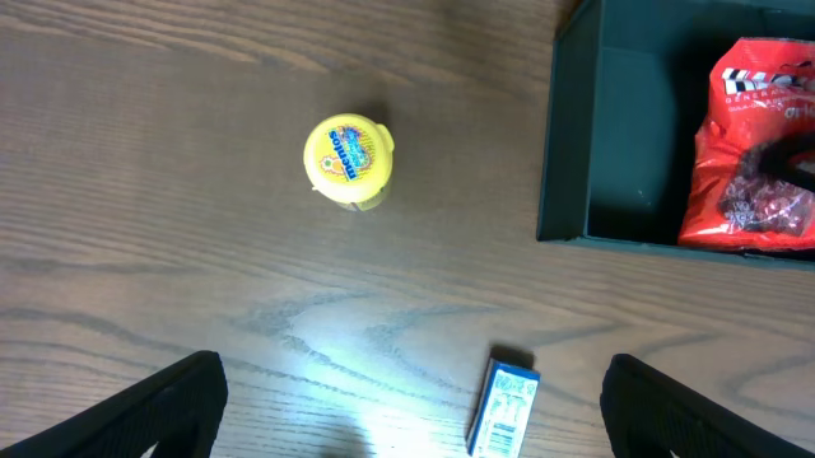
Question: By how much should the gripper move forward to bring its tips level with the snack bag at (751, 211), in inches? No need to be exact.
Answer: 7 in

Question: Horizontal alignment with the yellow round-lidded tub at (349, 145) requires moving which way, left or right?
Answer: left

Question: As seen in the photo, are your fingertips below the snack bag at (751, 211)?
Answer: yes

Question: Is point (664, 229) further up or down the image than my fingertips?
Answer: up

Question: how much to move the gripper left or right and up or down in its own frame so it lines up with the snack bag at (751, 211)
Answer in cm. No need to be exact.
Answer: right: 24 cm, down: 4 cm

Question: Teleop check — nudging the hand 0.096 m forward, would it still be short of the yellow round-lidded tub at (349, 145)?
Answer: yes

